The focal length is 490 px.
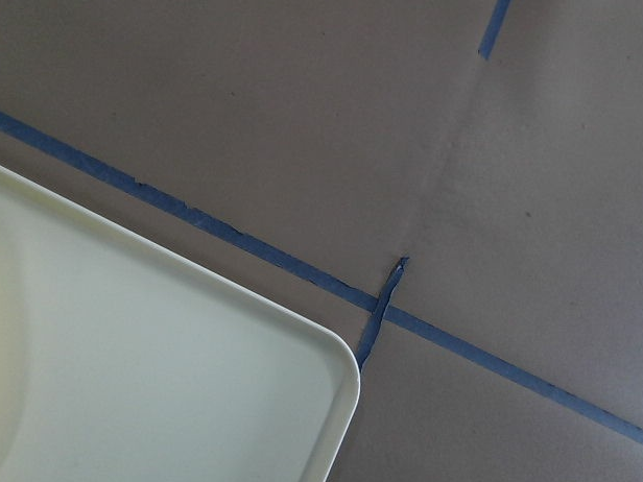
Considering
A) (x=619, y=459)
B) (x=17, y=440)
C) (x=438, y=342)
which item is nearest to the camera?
(x=17, y=440)

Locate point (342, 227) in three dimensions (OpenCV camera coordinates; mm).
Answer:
(14, -8, 313)

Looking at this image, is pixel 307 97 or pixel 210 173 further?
pixel 307 97

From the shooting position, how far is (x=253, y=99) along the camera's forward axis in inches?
12.20

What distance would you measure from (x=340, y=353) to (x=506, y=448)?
0.441ft

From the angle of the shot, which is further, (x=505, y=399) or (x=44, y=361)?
(x=505, y=399)

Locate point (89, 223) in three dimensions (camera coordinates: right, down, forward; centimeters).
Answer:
(-12.8, -1.0, 26.9)

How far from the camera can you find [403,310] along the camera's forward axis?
0.315m

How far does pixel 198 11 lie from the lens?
1.016 feet

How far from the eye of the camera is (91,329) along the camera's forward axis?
0.263m

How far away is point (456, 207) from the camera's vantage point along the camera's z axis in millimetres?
337

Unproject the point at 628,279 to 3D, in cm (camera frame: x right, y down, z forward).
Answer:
(23.4, 2.9, 36.7)

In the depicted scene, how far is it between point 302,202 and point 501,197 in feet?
0.482

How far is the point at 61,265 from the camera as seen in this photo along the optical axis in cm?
26.4

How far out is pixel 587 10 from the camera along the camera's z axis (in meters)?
0.397

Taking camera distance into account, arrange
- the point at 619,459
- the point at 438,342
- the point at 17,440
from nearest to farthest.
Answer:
the point at 17,440
the point at 438,342
the point at 619,459

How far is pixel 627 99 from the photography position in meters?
0.394

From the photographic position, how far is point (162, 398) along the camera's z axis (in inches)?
10.53

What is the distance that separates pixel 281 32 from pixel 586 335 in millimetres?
301

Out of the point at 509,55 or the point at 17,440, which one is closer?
the point at 17,440

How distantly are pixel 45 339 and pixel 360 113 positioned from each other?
232 millimetres

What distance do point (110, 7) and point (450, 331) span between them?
295mm

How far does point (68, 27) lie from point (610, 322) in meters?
0.414
